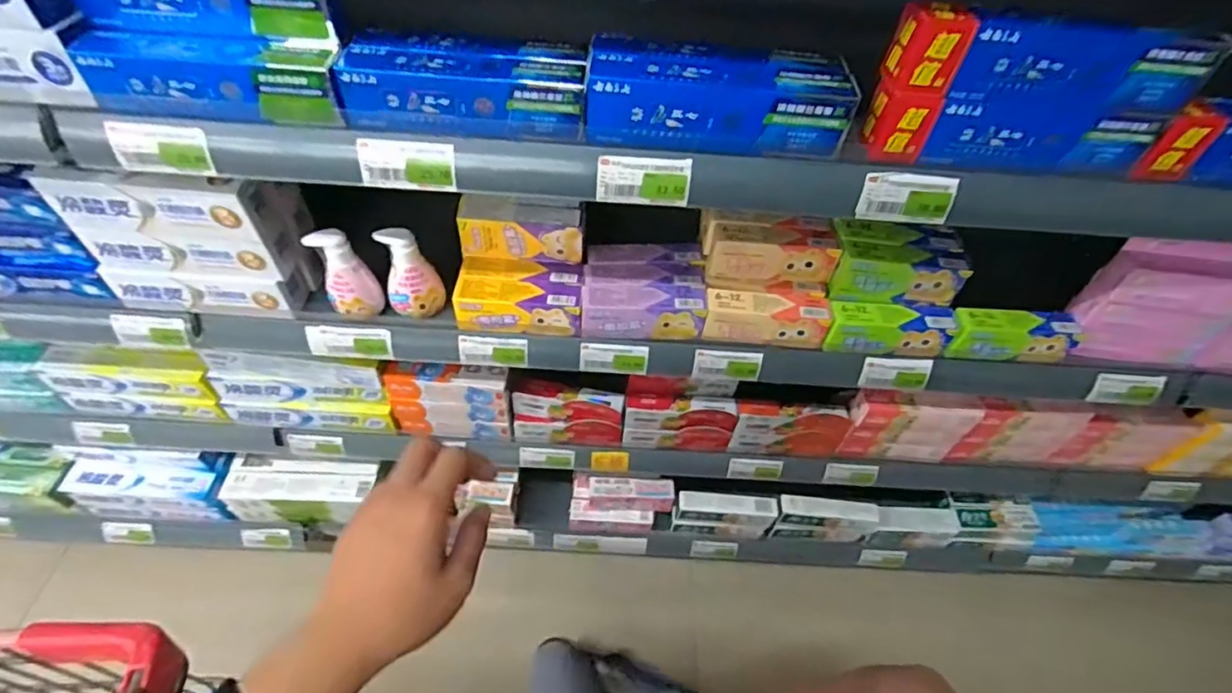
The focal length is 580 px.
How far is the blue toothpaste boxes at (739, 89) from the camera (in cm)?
49.1
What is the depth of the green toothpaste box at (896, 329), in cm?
68.0
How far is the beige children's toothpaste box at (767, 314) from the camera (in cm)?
68.0
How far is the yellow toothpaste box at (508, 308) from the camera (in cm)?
66.6
